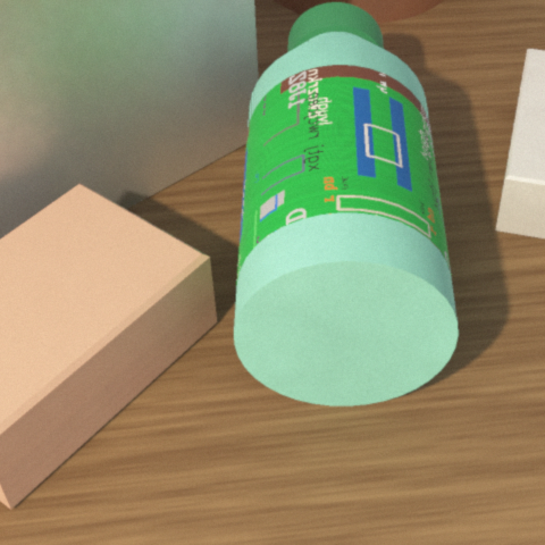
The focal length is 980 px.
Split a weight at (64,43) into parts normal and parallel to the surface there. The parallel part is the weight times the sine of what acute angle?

90 degrees

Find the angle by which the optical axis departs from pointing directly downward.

44 degrees

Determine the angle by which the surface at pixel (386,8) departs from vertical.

2 degrees

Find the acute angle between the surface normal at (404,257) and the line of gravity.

30 degrees

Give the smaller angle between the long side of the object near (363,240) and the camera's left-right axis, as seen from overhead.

89 degrees

